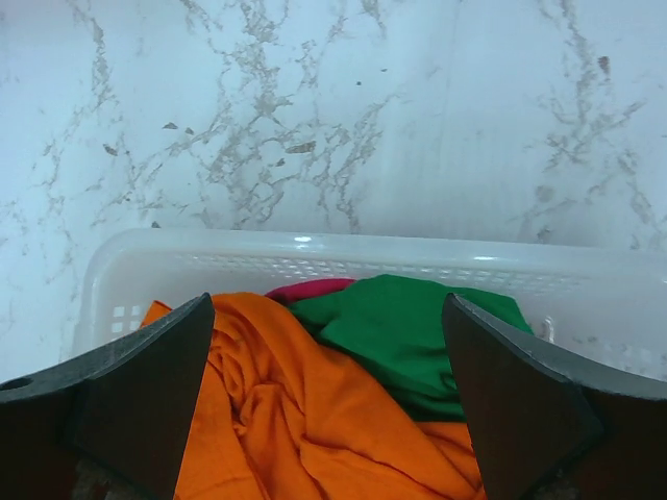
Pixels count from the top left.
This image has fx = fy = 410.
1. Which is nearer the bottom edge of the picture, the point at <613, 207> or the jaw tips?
The jaw tips
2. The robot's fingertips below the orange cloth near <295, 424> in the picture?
No
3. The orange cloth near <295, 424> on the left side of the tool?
Yes
